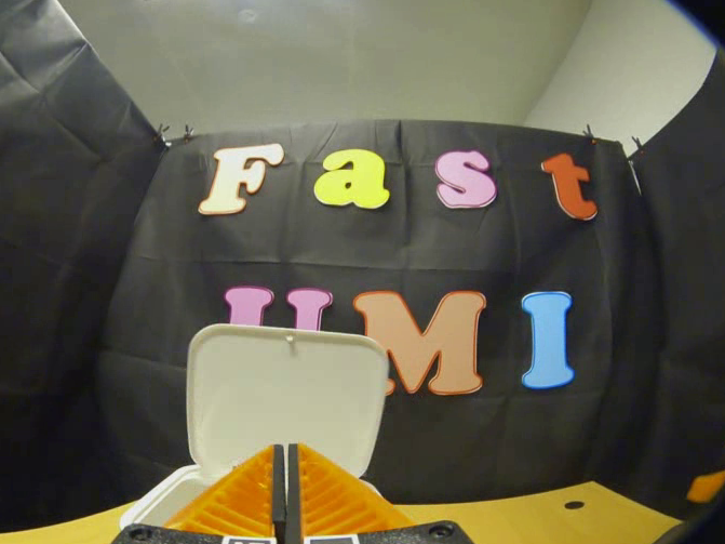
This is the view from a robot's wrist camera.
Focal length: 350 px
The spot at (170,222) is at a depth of 99.3 centimetres.
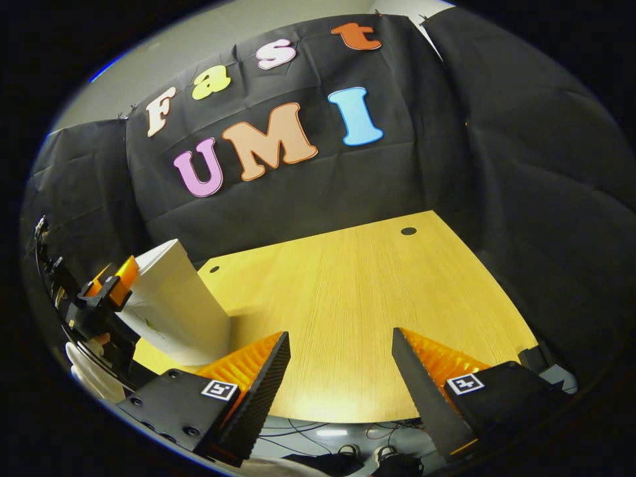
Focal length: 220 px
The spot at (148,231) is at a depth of 99.5 centimetres.
